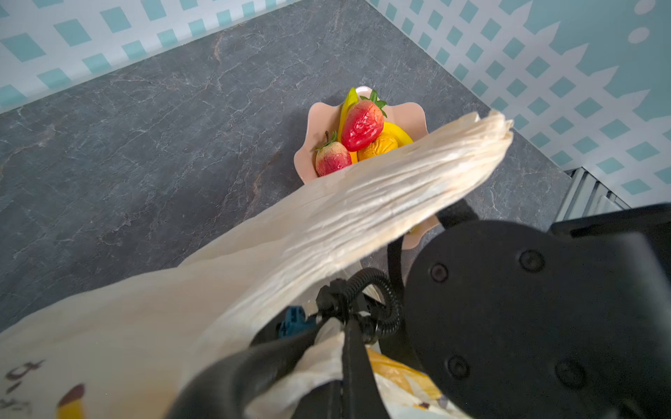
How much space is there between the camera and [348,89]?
1.571 feet

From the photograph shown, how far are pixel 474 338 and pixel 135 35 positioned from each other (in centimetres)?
59.4

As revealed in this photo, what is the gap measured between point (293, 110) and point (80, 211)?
32.9 cm

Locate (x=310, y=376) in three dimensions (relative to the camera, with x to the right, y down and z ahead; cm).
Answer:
(-0.8, 4.6, 6.7)

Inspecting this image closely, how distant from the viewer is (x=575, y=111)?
1.586ft

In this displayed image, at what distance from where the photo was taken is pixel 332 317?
99 mm

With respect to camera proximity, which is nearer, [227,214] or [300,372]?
[300,372]

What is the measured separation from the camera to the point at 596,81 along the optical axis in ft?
1.45

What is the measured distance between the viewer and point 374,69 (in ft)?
1.71

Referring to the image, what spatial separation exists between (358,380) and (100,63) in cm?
57.5

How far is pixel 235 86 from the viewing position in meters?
0.42

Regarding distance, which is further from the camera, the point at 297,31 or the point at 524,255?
the point at 297,31

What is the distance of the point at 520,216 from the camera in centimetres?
44.0

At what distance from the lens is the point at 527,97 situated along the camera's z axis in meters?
0.52

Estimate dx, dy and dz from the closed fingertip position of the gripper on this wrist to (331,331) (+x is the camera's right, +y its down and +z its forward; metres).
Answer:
(-0.003, -0.002, 0.000)

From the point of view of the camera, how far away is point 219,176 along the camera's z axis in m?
0.35

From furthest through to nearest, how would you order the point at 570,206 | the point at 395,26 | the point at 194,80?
the point at 395,26
the point at 570,206
the point at 194,80

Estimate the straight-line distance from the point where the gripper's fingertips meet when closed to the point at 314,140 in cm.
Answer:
30.6

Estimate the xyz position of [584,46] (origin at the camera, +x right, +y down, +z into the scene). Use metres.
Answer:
(0.453, -0.270, 0.428)

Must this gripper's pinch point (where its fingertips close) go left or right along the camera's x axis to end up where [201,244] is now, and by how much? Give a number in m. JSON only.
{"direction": "left", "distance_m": 0.182}

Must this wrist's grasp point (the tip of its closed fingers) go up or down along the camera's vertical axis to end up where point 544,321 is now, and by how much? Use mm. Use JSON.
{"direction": "up", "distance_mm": 20}

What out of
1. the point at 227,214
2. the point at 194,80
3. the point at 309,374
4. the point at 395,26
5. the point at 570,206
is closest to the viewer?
the point at 309,374

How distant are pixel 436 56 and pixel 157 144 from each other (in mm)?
646

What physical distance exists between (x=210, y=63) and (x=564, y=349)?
0.55m

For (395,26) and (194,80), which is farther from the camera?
(395,26)

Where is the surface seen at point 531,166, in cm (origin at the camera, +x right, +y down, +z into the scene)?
(41.2, -7.5, 49.9)

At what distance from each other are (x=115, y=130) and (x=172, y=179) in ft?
0.38
